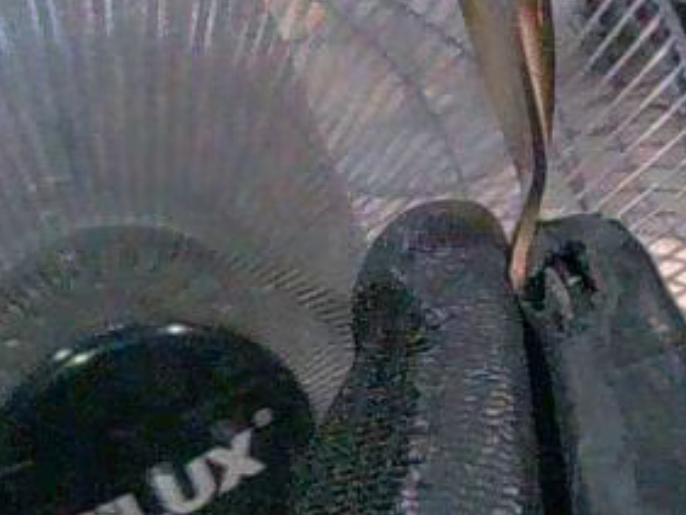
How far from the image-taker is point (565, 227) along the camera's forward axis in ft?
0.291

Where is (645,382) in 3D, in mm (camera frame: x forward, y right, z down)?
(65, 20, 8)

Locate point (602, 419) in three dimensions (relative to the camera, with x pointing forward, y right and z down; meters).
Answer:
(0.064, 0.017, 0.010)

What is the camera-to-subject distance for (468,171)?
227 millimetres

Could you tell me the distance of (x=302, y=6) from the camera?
0.697 feet

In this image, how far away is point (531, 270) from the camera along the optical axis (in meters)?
0.084

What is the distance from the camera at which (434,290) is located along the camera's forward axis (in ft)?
0.250

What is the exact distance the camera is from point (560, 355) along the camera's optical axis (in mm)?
71

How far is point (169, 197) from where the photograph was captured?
0.664ft

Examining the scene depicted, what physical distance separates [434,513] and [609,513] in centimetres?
1.0

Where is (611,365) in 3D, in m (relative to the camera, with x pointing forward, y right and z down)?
(0.067, 0.018, 0.007)

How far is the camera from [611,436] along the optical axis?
0.063 m

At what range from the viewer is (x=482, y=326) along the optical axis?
0.236 ft

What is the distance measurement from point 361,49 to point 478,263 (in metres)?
0.146
